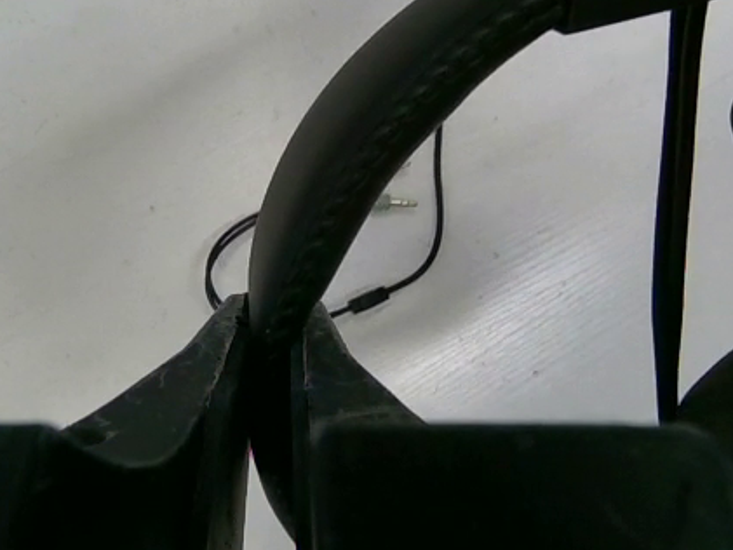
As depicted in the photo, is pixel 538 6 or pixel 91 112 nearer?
pixel 538 6

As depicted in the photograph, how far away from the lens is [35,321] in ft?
1.12

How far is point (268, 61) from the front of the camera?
35.1cm

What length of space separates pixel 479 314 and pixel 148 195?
185 mm

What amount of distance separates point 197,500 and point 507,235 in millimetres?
324

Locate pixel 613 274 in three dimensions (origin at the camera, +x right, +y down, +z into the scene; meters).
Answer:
(0.132, -0.001, 0.380)

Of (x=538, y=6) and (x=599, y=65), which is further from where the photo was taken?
(x=599, y=65)

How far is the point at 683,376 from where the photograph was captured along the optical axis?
1.271ft

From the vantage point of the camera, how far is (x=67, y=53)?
1.105ft

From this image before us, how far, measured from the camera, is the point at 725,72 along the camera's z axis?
15.05 inches

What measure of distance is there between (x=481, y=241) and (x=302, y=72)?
0.428ft

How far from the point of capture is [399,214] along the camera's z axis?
1.195 ft

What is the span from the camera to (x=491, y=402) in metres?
0.38

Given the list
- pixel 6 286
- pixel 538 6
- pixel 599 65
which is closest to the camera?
pixel 538 6

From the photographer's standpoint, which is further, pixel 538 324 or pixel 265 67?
pixel 538 324

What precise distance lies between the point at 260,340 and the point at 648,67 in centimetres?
33.5

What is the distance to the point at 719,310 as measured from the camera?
388mm

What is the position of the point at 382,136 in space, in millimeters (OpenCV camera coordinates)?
(2, -21, 103)

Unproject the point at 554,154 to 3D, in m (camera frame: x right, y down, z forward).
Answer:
(0.100, -0.065, 0.373)

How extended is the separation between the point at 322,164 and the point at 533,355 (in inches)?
11.53

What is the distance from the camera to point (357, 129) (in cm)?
10.4

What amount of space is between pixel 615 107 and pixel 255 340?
0.32 m

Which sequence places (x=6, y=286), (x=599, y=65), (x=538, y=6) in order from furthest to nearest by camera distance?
(x=599, y=65)
(x=6, y=286)
(x=538, y=6)
